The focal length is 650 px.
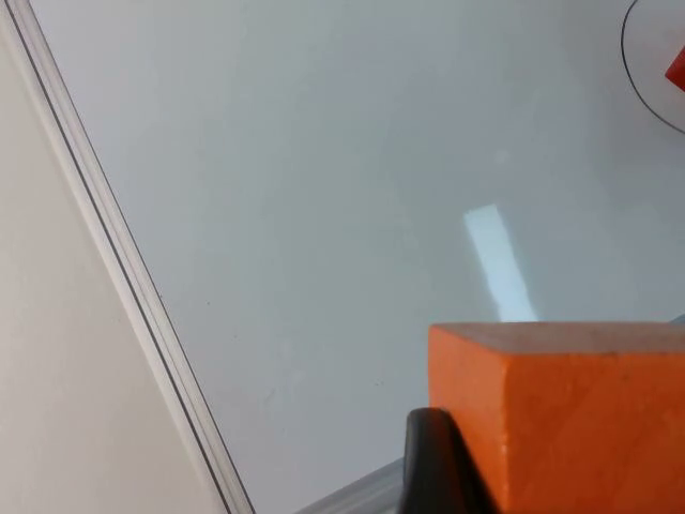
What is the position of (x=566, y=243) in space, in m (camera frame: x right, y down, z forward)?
(0.119, -0.014, 0.356)

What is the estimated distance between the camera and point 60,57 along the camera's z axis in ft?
1.147

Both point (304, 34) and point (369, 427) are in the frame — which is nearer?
point (369, 427)

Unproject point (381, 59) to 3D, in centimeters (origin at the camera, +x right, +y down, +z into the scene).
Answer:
(1.9, -11.6, 36.5)

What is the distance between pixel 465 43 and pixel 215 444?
0.254 metres

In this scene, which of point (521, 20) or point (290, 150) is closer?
point (290, 150)

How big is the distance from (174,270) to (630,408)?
10.85 inches

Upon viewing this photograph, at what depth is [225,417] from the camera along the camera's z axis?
0.327 meters

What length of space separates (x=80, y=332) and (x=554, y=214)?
25.5 cm

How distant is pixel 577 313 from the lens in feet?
1.152

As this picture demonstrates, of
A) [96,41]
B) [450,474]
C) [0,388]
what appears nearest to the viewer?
[450,474]

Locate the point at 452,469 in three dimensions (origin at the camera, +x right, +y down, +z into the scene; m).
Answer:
(0.014, 0.027, 0.089)

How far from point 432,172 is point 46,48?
0.707ft

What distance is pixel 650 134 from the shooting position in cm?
37.0

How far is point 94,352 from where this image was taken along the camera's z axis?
0.328m

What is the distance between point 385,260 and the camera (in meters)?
0.347

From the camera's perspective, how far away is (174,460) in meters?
0.323

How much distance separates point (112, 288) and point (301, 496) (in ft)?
0.460

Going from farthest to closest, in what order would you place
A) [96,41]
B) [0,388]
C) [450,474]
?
[96,41]
[0,388]
[450,474]

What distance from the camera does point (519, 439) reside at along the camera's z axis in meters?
0.094

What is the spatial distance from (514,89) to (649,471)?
310mm

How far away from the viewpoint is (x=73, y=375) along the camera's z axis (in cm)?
32.5
